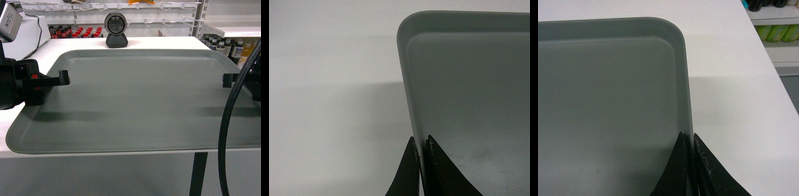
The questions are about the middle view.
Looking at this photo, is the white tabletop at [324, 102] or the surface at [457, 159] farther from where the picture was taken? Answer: white tabletop at [324, 102]
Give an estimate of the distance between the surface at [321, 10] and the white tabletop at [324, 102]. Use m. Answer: 0.191
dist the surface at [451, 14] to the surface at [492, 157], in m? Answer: 0.110
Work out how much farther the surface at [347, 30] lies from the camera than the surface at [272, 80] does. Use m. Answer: 0.063
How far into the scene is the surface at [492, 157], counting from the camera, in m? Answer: 0.102
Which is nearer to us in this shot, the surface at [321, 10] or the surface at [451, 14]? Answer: surface at [451, 14]
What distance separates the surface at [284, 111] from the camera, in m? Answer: 0.200
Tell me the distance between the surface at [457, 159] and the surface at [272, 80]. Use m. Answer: 0.231
